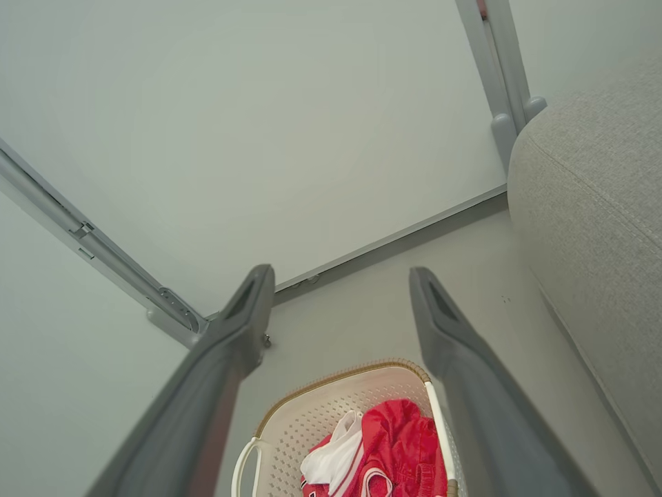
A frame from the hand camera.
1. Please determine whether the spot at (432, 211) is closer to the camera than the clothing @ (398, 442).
No
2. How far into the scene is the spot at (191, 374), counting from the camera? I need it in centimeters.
7.1 cm
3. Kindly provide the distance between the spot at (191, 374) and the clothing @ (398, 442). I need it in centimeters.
47.7 cm
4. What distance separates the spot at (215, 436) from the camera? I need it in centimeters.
6.7 cm
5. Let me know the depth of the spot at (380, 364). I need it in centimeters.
49.1 cm
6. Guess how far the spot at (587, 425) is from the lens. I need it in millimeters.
427 mm
